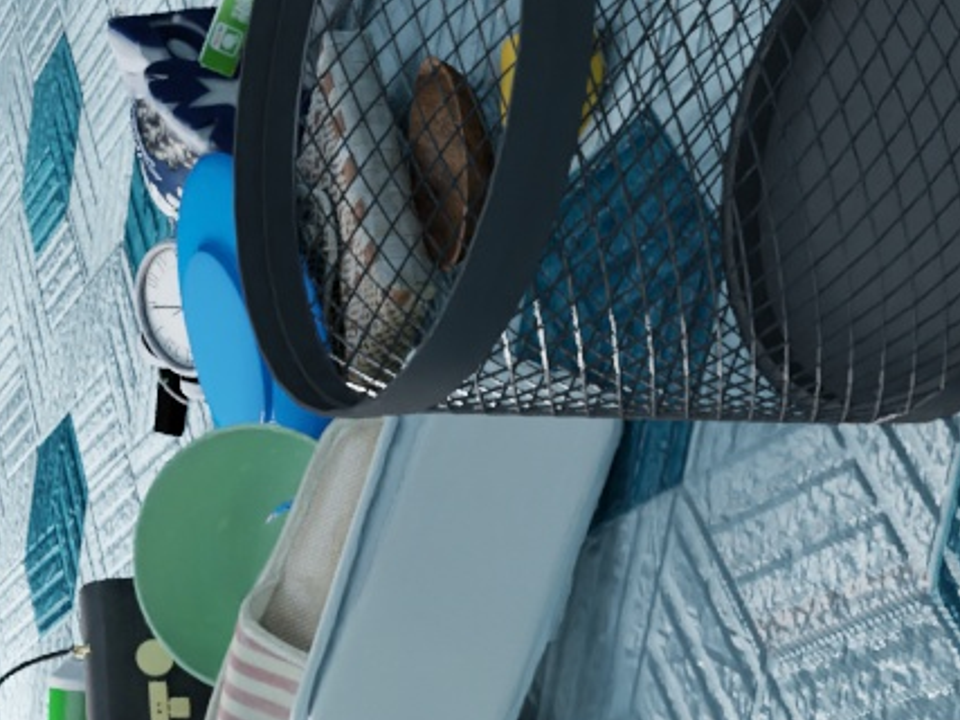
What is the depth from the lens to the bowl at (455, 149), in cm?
105.7
